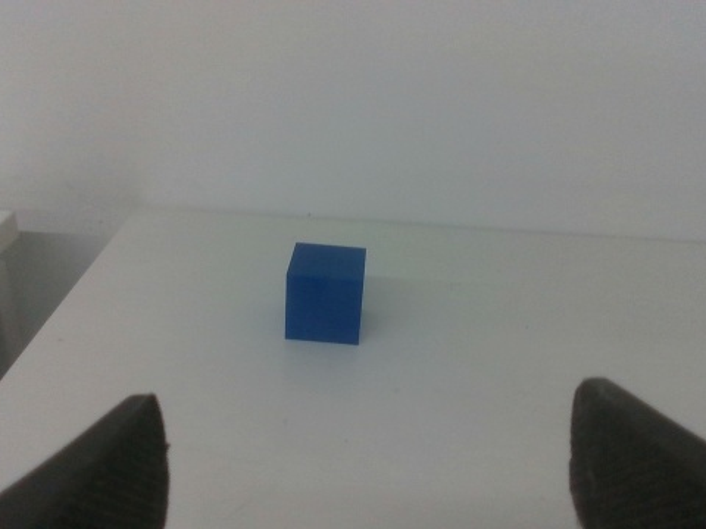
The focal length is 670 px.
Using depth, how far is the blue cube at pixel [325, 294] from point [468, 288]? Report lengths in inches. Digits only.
6.0
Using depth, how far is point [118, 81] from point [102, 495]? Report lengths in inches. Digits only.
22.2
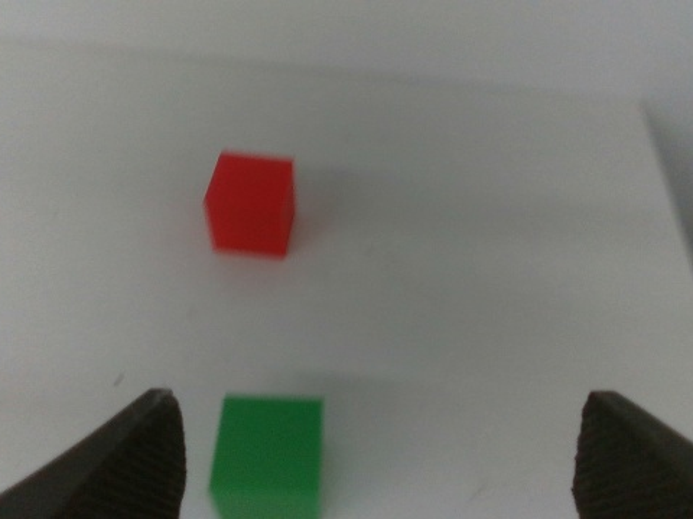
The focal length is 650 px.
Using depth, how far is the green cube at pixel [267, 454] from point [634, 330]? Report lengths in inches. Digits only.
10.1
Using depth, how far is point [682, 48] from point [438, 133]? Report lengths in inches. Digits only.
8.8
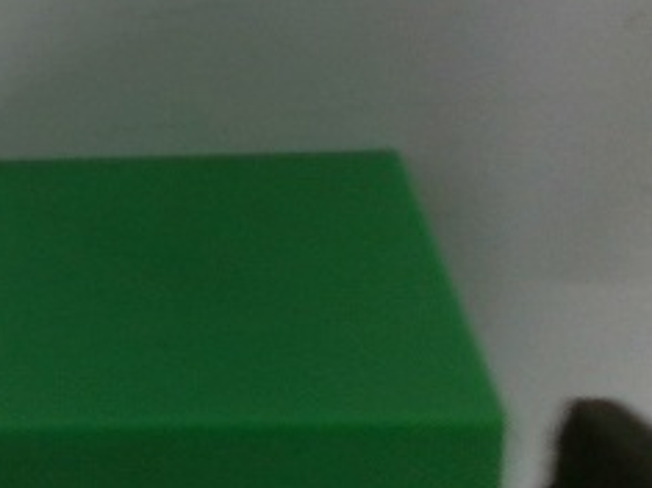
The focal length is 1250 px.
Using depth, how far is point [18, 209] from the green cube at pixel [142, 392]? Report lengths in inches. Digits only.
1.3
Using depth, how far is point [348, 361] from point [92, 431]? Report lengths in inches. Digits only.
0.8
